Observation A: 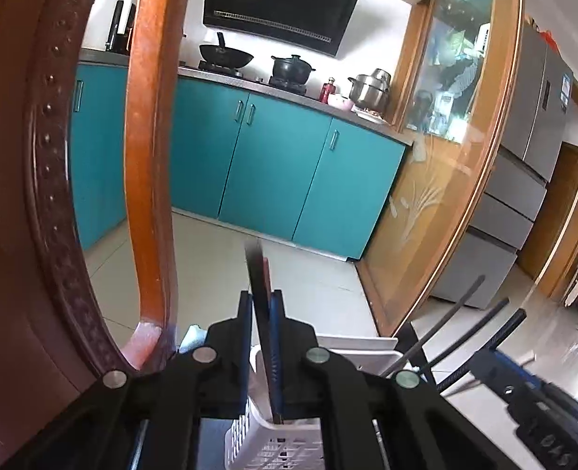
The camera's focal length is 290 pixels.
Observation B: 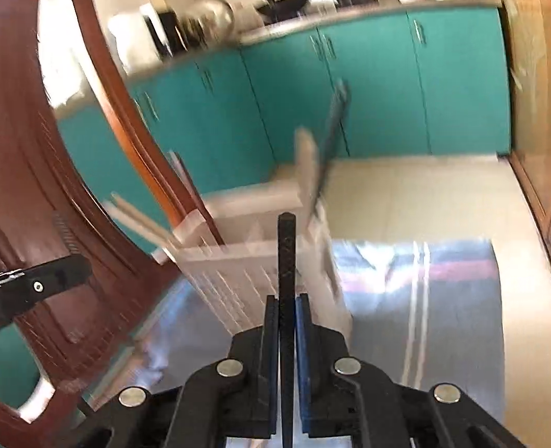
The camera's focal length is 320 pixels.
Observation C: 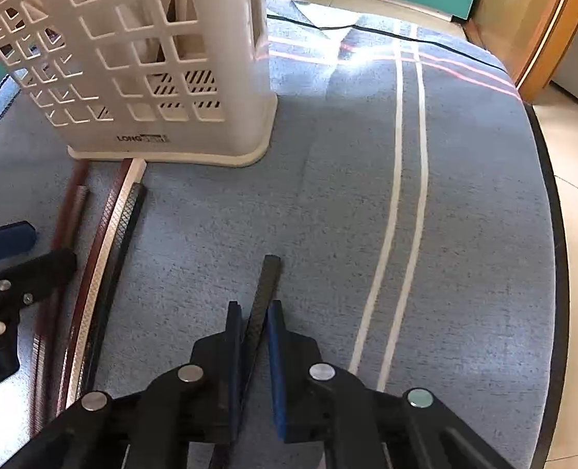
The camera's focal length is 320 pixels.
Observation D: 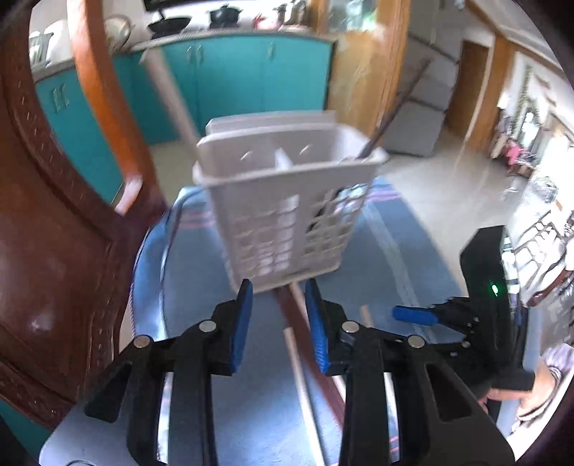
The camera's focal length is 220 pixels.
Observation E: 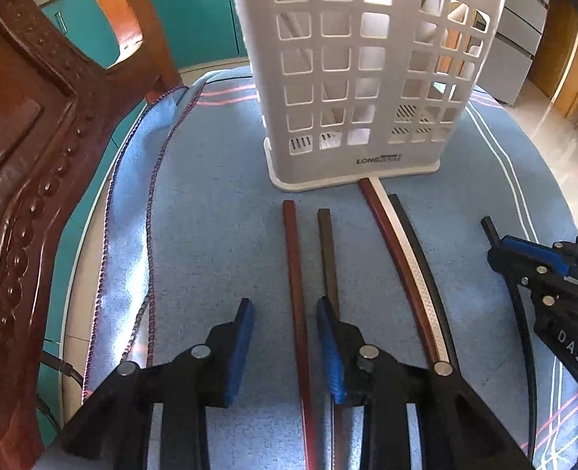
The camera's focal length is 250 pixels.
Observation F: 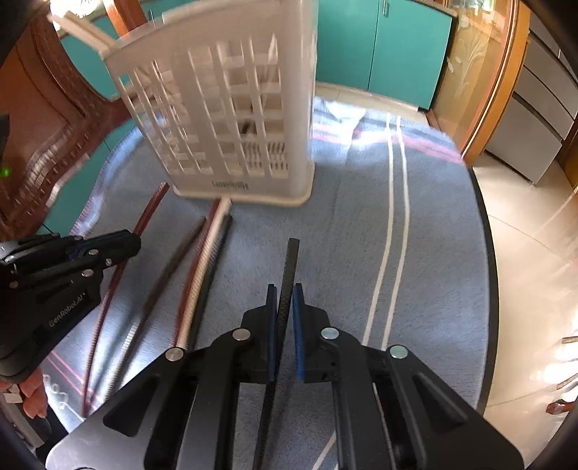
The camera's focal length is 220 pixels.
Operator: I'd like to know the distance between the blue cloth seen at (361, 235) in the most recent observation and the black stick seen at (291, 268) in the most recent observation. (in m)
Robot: 0.061 m
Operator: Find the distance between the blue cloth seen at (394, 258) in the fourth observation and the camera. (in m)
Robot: 0.254 m
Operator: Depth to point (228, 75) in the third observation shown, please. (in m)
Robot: 0.115 m
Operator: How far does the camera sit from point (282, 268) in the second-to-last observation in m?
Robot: 0.151 m
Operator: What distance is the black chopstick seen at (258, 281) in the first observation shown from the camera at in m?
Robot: 0.113 m
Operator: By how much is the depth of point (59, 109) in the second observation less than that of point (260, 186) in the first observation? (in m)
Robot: 0.748 m
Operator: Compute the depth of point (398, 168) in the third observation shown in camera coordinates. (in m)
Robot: 0.153 m
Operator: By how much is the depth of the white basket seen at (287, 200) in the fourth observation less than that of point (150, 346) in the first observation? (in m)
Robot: 0.069 m
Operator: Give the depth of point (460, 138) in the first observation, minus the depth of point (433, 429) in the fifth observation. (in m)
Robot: 0.919 m
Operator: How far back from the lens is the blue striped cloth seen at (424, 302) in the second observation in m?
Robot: 0.318 m
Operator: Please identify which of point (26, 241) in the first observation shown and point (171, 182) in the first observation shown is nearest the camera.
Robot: point (26, 241) in the first observation shown
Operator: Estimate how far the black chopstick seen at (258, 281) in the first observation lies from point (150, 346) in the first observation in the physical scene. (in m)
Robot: 0.170 m
